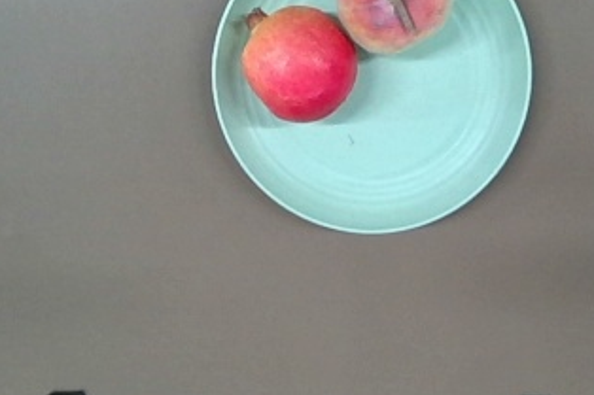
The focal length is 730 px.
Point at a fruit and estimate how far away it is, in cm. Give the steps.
Pixel: (297, 59)
Endpoints: (299, 6), (299, 121)
Span in pixels = 121 - 6 = 115 px
Physical span ≈ 7.6 cm
Depth = focal length * physical span / span in pixels = 730 * 7.6 / 115 = 48.2 cm
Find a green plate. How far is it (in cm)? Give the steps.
Pixel: (432, 120)
Endpoints: (212, 74), (530, 74)
Span in pixels = 530 - 212 = 318 px
Physical span ≈ 22.7 cm
Depth = focal length * physical span / span in pixels = 730 * 22.7 / 318 = 52.1 cm
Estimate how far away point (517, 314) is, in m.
0.566
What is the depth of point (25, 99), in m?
0.563
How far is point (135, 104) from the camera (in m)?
0.559
